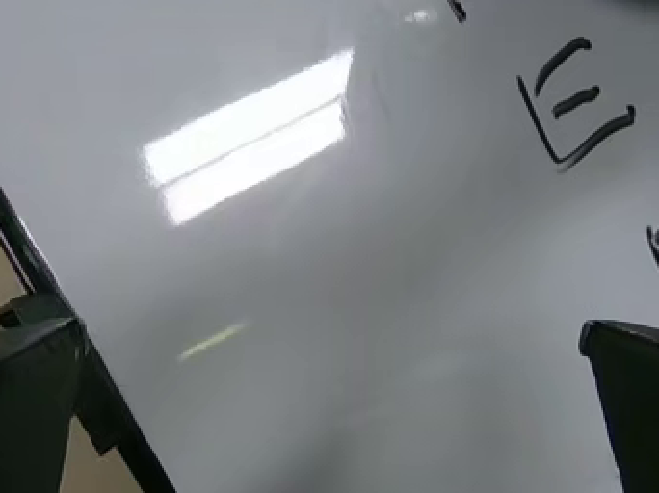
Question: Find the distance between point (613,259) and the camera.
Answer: 16.4 centimetres

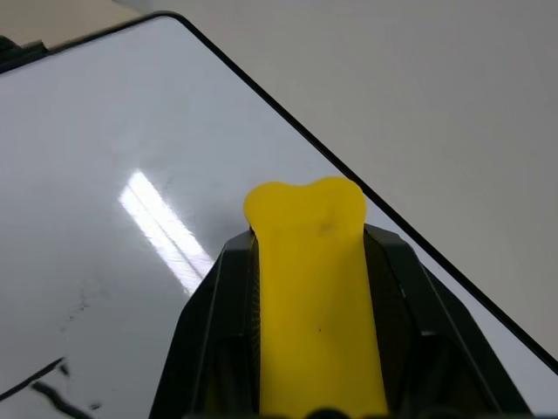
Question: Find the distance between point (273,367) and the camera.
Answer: 7.7 centimetres

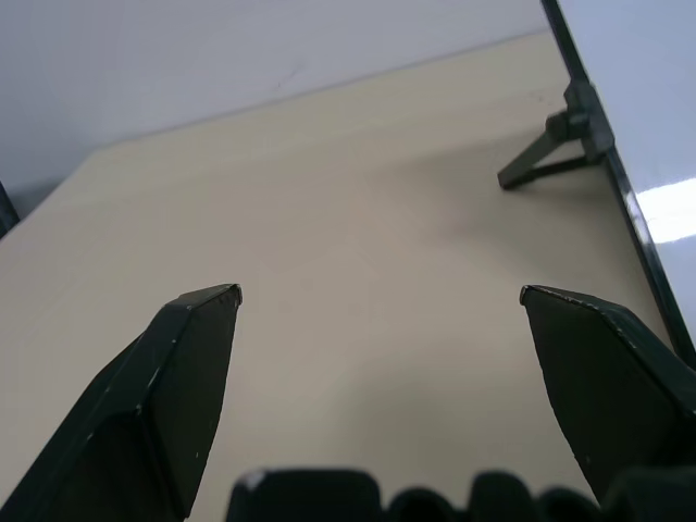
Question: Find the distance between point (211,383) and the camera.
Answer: 8.1 centimetres

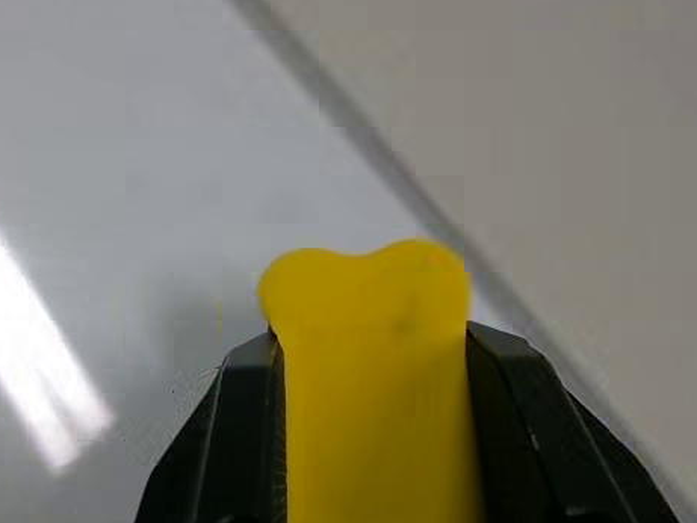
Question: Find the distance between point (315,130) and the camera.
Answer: 15.0 centimetres

